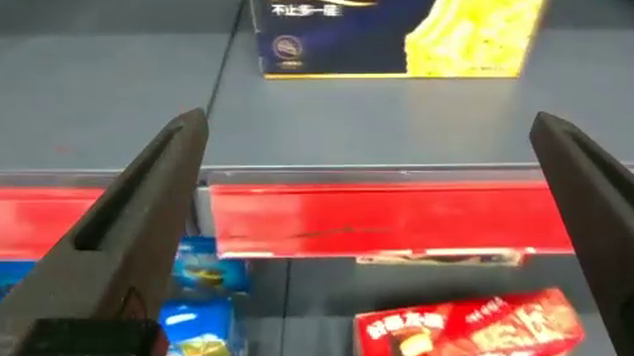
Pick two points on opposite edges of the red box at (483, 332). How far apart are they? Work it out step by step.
Physical size: about 26.0 cm
Opposite edges: (356, 350), (580, 320)
Size in the image = sqrt((580 - 356)^2 + (350 - 320)^2) = 226 px
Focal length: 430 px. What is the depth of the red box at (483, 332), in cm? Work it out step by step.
Depth = focal length * physical size / size in the image = 430 * 26.0 / 226 = 49.5 cm
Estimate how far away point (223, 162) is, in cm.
22.6
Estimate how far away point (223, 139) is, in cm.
23.8
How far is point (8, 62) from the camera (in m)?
0.286
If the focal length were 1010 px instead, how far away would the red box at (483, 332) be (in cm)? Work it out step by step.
Depth = focal length * physical size / size in the image = 1010 * 26.0 / 226 = 116.2 cm
